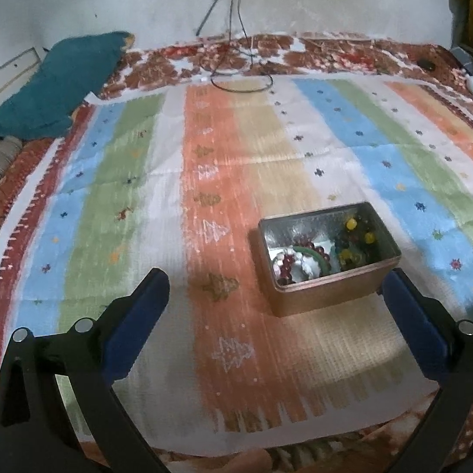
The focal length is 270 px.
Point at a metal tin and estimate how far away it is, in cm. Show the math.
Pixel: (320, 225)
Endpoints: (321, 209), (336, 304)
Span in the image = √((336 - 321)² + (304 - 209)²) = 96 px
Physical span ≈ 11.2 cm
Distance from the camera = focal length · physical span / span in the image = 270 · 11.2 / 96 = 31.5 cm
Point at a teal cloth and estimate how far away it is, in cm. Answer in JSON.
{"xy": [77, 65], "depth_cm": 62.8}
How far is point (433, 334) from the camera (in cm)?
6.5
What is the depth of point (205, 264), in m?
0.31
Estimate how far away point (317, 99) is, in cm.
67.5
